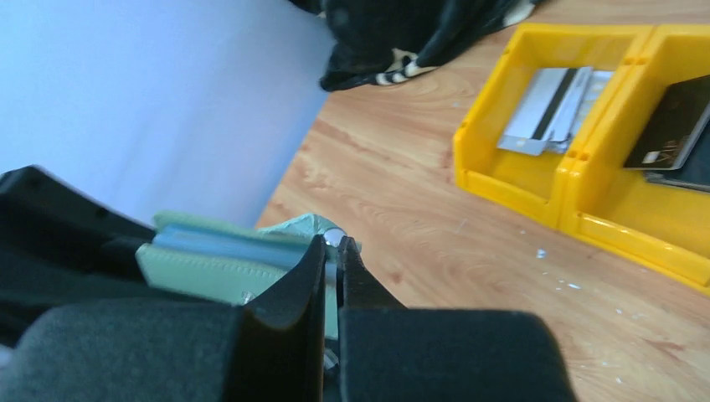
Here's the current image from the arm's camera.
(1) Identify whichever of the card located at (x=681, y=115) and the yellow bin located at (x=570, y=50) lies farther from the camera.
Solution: yellow bin
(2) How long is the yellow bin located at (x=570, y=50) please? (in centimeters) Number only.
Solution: 18.3
